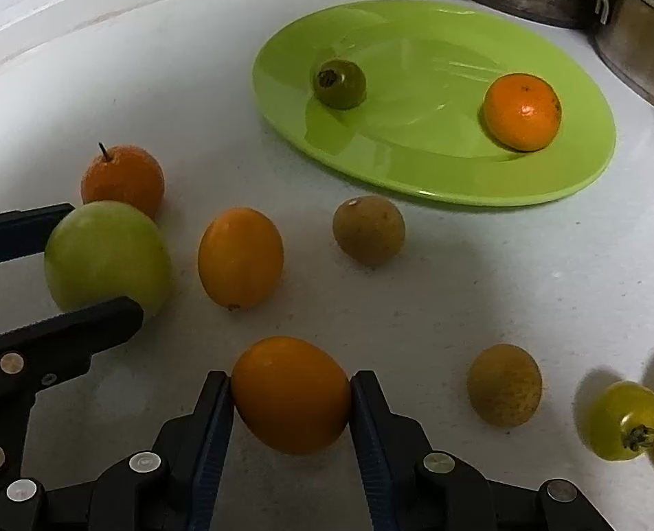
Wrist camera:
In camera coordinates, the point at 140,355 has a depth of 6.0in.
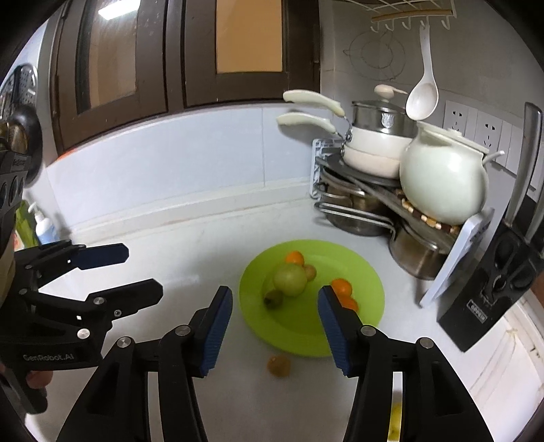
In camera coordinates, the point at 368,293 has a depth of 11.4in.
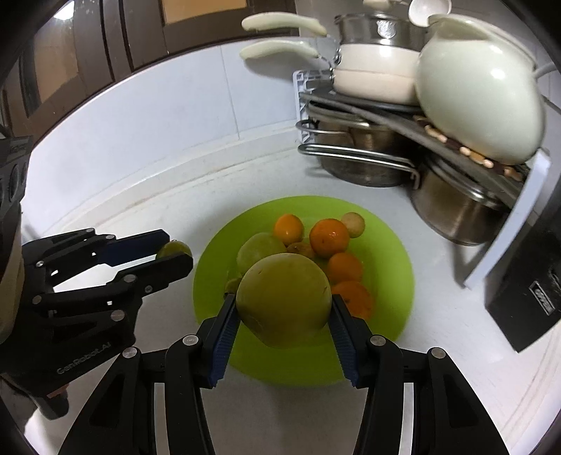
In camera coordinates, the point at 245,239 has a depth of 9.9in.
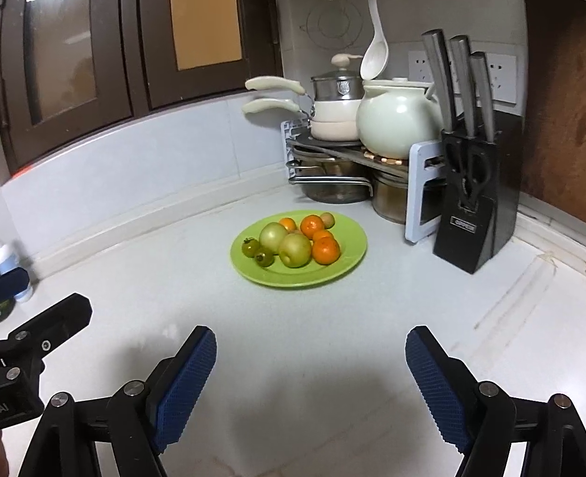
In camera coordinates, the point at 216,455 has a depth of 8.1in.
